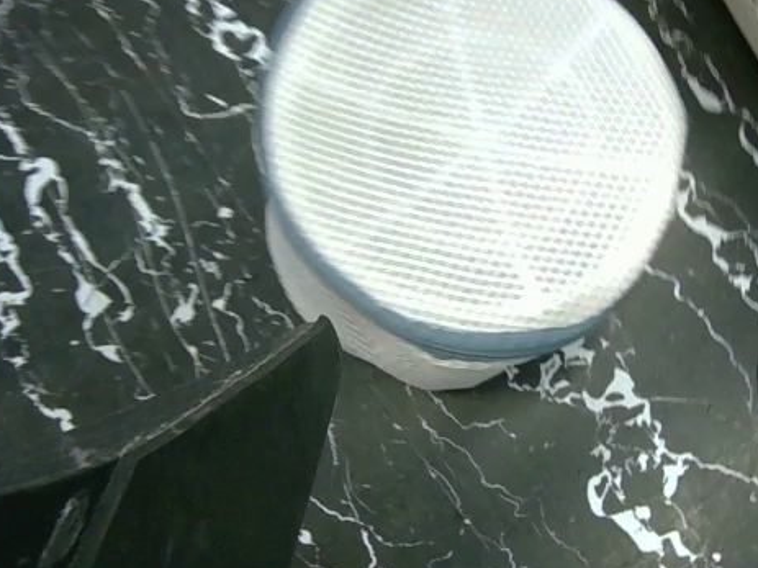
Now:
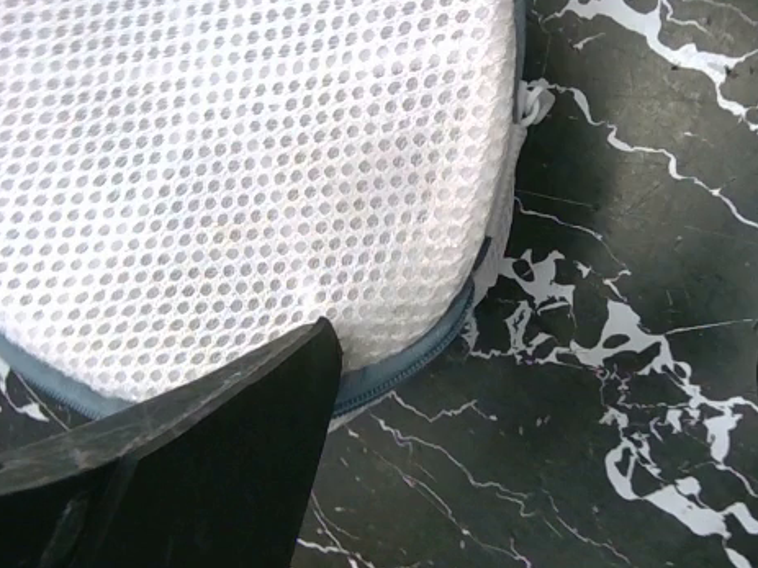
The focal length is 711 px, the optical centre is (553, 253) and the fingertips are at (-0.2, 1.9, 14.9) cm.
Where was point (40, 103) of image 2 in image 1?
[372, 120]
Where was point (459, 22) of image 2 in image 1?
[648, 154]
